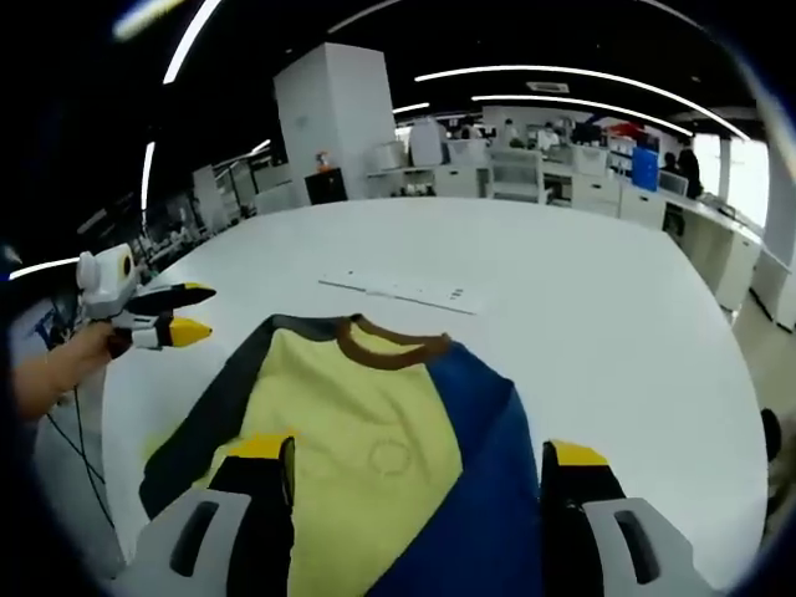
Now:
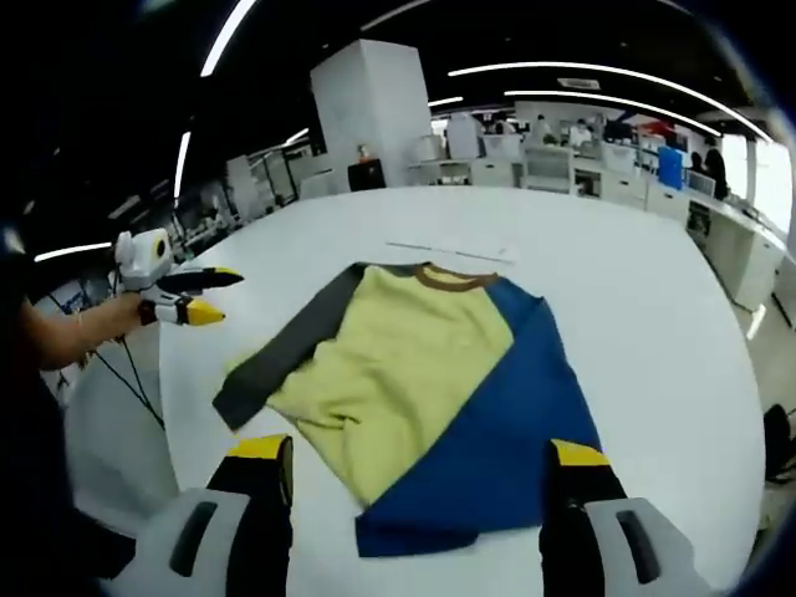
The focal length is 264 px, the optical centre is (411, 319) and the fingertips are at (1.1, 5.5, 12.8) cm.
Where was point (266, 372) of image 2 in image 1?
[177, 469]
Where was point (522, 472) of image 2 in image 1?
out of view
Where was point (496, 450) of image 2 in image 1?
out of view
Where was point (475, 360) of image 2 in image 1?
[403, 501]
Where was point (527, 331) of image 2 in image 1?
[485, 450]
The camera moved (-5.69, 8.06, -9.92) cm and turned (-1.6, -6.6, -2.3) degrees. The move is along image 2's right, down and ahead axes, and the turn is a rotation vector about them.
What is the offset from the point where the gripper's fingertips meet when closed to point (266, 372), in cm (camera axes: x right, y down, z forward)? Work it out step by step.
In image 1: (177, 469)
Lens distortion: too large to triangulate
Estimated depth ≈ 29.4 cm
Right of the camera ≈ -18.4 cm
Down from the camera ≈ 6.7 cm
From the fingertips = (right, down, depth) − fingertips = (-18.4, 6.7, 29.4) − (1.1, 5.5, 12.8) = (-19.5, 1.2, 16.6) cm
Between the fingers? no
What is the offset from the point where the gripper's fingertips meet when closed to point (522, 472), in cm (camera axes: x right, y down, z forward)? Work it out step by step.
In image 1: out of view, so can't triangulate
Estimated depth ≈ 15.6 cm
Right of the camera ≈ 8.0 cm
Down from the camera ≈ 11.0 cm
From the fingertips = (right, down, depth) − fingertips = (8.0, 11.0, 15.6) − (1.1, 5.5, 12.8) = (6.9, 5.5, 2.8) cm
Between the fingers? no
